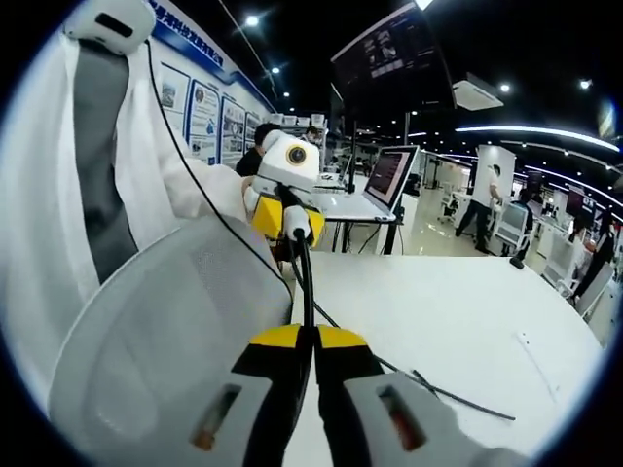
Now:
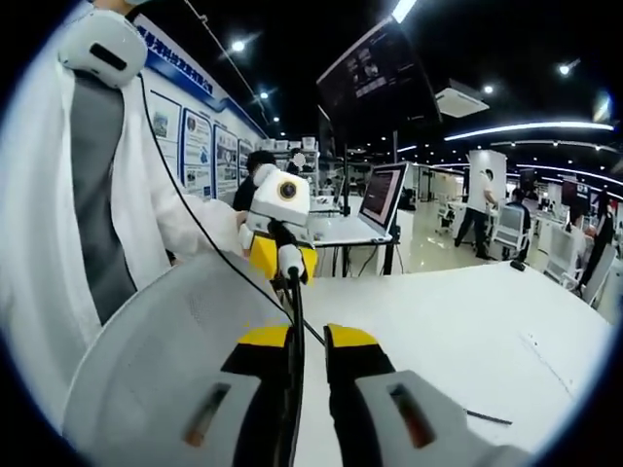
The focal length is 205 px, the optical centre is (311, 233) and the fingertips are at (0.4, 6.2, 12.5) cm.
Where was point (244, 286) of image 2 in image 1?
[245, 253]
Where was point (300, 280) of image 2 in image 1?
[306, 241]
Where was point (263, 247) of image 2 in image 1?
[268, 207]
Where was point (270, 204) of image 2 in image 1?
[277, 169]
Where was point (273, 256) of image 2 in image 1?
[278, 216]
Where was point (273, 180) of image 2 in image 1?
[282, 144]
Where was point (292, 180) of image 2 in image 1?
[302, 145]
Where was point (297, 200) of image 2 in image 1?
[306, 166]
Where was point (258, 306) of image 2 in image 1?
[258, 274]
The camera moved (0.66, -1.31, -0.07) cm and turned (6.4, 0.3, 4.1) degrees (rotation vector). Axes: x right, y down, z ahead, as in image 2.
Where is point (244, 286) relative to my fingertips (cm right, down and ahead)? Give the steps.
Match in image 1: (245, 253)
Lens distortion: small
With the camera's turn undone = (245, 253) rotated by (-6.4, -0.3, -4.1) degrees = (245, 281)
Parallax in y = 281 − 286 = -5 px, too small to triangulate
Depth ≈ 33.4 cm
Right of the camera ≈ -11.5 cm
Down from the camera ≈ 9.2 cm
From the fingertips = (right, down, depth) − fingertips = (-11.5, 9.2, 33.4) − (0.4, 6.2, 12.5) = (-11.9, 3.0, 20.9) cm
Is that point where the fingertips would close? no
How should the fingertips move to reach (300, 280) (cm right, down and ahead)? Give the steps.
Match in image 1: (306, 241)
Lens distortion: small
With the camera's turn undone = (306, 241) rotated by (-6.4, -0.3, -4.1) degrees = (306, 264)
Parallax in y = 264 − 280 = -16 px
Pixels from centre = 264 − 233 = 31 px
Depth = (focal length × move down − pixels from centre × move ahead) / parallax = (205 × (-1.31) − 31 × (-0.07)) / (-16) = (-268.55 − (-2.17)) / (-16) = -266.38 / (-16) = 16.6 cm
Right of the camera = (x − centre x) × depth / focal length = (300 − 311) × 16.6 / 205 = -0.9 cm
Down from the camera = (y − centre y) × depth / focal length = (280 − 233) × 16.6 / 205 = 3.8 cm
From the fingertips = (right, down, depth) − fingertips = (-0.9, 3.8, 16.6) − (0.4, 6.2, 12.5) = (-1.3, -2.4, 4.1) cm
Is that point where the fingertips would close? no
